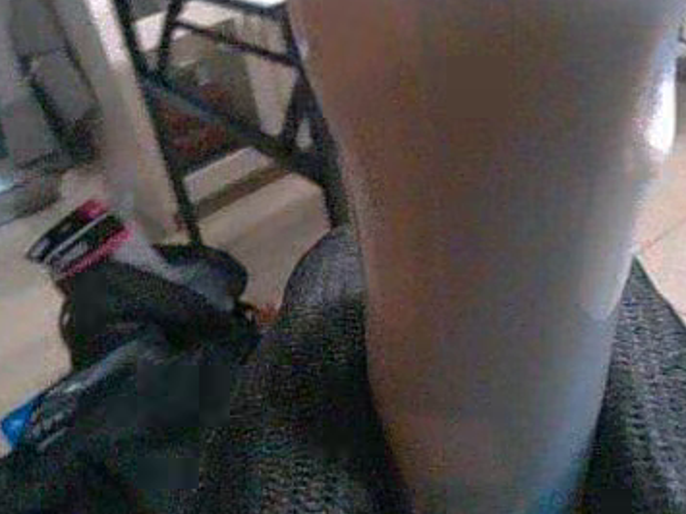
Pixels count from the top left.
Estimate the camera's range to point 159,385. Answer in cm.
About 94.0 cm.
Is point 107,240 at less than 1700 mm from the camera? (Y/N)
Y.
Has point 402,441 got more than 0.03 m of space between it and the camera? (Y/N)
Y.
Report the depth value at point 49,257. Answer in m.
About 1.066 m.
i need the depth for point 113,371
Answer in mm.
About 972 mm.
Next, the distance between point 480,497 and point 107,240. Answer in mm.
About 1052 mm.
